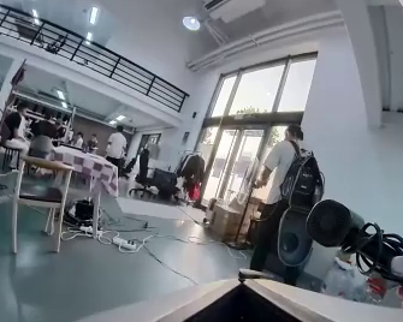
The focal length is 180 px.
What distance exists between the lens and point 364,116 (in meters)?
2.108

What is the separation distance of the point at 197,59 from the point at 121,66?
249.8 cm

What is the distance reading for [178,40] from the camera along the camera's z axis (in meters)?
6.160

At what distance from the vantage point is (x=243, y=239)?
2851mm

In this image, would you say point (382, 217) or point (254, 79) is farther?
point (254, 79)

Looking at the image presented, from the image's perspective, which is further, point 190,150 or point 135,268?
point 190,150

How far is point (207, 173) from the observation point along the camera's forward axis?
5047 mm

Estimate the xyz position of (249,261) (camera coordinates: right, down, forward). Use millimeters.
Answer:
(588, 1310, 2071)

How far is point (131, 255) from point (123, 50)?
6093mm

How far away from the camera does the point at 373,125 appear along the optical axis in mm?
1909

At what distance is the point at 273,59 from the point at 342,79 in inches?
97.48

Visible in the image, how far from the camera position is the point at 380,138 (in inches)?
72.06

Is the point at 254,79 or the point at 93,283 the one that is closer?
the point at 93,283

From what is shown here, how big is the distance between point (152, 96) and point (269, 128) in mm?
4226

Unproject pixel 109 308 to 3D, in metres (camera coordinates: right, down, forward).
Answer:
(-0.589, 0.824, 0.843)

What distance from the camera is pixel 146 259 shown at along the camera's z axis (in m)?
1.544

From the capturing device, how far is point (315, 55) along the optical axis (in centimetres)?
354.1
